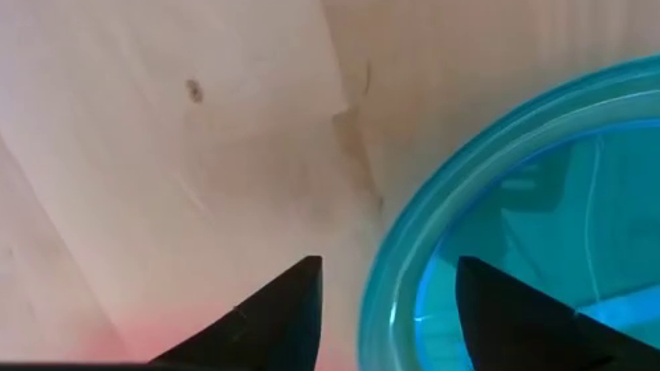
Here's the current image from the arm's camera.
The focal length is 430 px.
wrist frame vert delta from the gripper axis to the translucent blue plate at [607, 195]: 1.7cm up.
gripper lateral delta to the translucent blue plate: 6.0cm right.
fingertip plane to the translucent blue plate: 1.7cm.
